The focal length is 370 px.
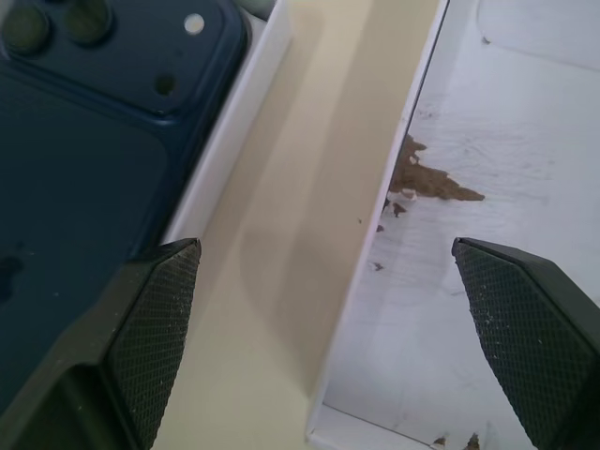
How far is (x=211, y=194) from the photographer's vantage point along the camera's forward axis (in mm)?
121

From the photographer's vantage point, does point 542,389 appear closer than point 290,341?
Yes

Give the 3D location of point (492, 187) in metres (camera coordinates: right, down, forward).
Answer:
(0.067, -0.013, 0.125)

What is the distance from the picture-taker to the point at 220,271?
128 mm

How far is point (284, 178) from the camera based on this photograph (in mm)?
132

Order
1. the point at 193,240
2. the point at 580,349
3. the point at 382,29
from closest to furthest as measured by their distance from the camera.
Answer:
the point at 580,349
the point at 193,240
the point at 382,29

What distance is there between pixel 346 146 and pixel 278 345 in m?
0.072

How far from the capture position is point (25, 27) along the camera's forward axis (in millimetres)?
113

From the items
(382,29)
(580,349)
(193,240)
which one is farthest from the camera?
(382,29)

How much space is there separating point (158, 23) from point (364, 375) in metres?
0.126

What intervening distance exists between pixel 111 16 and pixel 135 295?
94 millimetres

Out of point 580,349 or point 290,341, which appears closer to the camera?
point 580,349

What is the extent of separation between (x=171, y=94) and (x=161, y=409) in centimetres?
8.4

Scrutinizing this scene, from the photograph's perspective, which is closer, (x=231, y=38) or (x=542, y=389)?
(x=542, y=389)

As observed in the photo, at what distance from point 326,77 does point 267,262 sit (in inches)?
2.83

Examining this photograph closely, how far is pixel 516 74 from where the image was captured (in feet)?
0.427

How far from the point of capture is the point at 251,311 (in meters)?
0.124

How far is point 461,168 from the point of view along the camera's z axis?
0.127 metres

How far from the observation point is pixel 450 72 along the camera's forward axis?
0.132 meters

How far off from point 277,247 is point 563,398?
87mm

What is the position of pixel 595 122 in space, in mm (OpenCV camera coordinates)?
(103, -35, 126)

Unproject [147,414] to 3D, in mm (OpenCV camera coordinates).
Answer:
(-27, 35, 67)

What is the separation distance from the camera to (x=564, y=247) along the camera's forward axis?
0.389 ft
